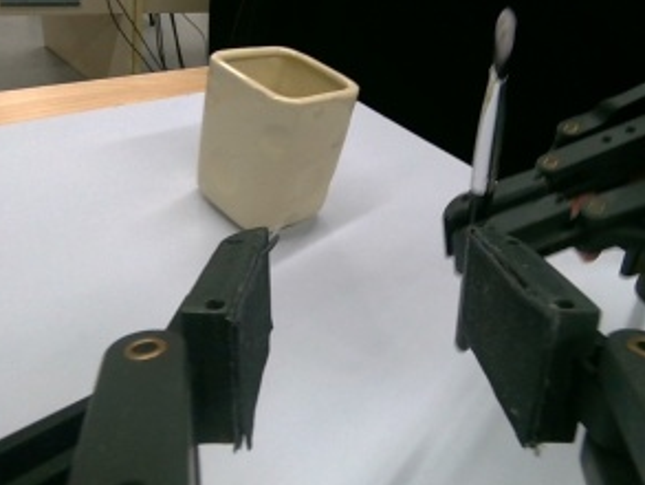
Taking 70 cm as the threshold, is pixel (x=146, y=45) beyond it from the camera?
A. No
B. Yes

B.

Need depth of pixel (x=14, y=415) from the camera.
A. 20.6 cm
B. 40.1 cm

A.

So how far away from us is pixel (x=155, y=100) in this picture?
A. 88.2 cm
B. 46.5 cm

B.

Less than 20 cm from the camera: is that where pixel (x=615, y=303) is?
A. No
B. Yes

A.

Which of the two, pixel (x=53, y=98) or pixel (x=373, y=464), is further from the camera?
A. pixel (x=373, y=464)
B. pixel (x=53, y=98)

B.

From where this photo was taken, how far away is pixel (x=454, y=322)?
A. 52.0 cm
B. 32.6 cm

B.

